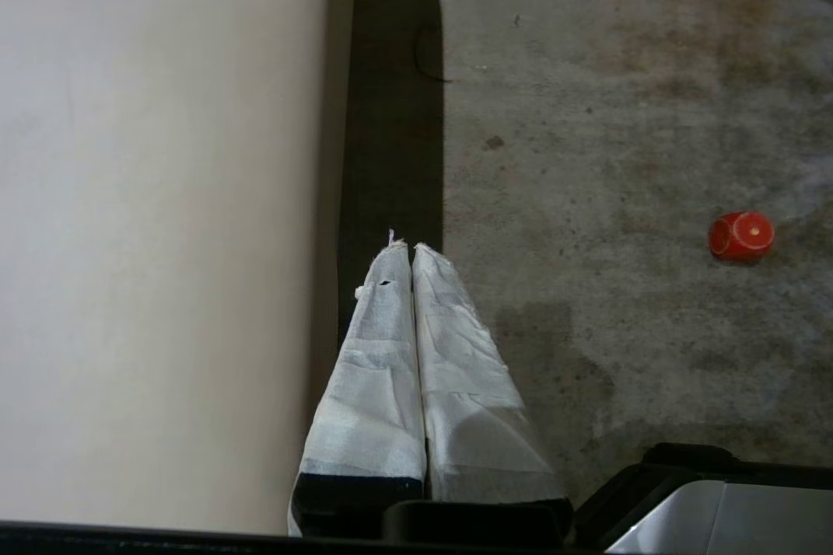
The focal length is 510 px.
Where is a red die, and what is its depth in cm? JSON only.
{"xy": [740, 236], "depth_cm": 60.5}
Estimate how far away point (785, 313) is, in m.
0.634
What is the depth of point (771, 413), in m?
0.614
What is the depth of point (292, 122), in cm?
23.6
